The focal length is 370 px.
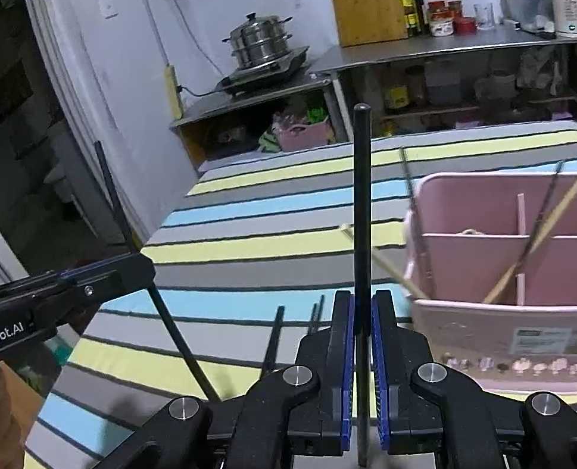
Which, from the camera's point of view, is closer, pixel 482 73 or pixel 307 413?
pixel 307 413

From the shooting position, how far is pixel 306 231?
1.637 ft

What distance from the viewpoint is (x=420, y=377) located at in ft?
0.242

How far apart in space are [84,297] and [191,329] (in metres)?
0.291

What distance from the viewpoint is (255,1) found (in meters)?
1.529

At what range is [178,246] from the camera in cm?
59.0

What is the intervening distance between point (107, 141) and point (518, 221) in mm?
1433

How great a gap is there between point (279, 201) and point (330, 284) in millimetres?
226

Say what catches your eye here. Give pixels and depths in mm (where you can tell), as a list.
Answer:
- steamer pot (257,40): 1349 mm
- upright black chopstick (361,199)
- pink divided utensil holder (521,322): 178 mm
- kettle (571,5): 757 mm
- steel counter (468,47): 1011 mm

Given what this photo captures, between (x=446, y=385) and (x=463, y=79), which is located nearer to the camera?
(x=446, y=385)

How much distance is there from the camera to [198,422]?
0.222 ft

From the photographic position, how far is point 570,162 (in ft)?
1.317

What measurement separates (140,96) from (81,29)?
39.6 centimetres

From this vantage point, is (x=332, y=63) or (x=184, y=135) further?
(x=184, y=135)

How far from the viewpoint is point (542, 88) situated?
3.976 feet

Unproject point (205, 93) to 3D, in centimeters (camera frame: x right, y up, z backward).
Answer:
(-43.0, 67.9, -169.3)

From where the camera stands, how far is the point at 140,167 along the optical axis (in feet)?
4.636

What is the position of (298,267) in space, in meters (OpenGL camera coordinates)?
(0.012, -0.040, -0.445)
